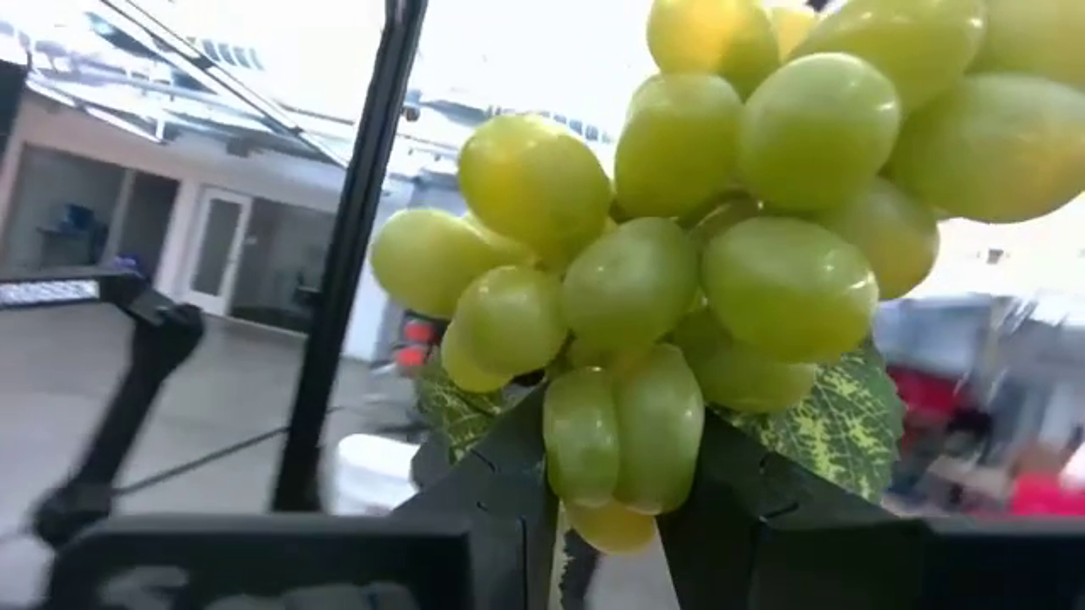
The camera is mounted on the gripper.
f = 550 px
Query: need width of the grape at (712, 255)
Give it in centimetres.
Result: Around 2.2 cm
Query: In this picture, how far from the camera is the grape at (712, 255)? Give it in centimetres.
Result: Around 7.9 cm
